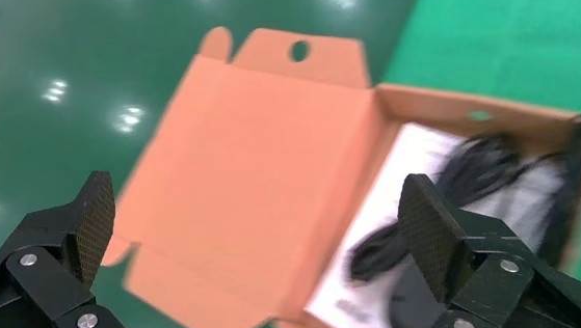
**Taking depth into account, what's the distance between the surface at column 314, row 315 and the surface at column 439, row 160?
Options: 16 cm | 4 cm | 31 cm | 8 cm**
16 cm

**distance from camera to the surface at column 518, row 120?
Options: 13 cm | 35 cm | 8 cm | 22 cm**
35 cm

**For this image, determine the depth of the surface at column 439, row 160.
Options: 22 cm | 13 cm | 38 cm | 8 cm**
38 cm

**Report the depth value at the surface at column 381, row 171.
Options: 7 cm | 41 cm | 13 cm | 23 cm**
41 cm

**At what distance from the camera does the surface at column 455, row 106 appear?
Options: 38 cm | 57 cm**
38 cm

**At what distance from the camera does the surface at column 314, row 315 appear?
Options: 142 cm | 278 cm | 72 cm | 37 cm**
37 cm

**What is the distance between the camera and the surface at column 400, row 167?
Options: 40 cm | 62 cm**
40 cm

**I need the actual distance from the surface at column 381, row 171 to the surface at column 400, row 167, not the on-screen one. Roughly is fine.**
2 cm

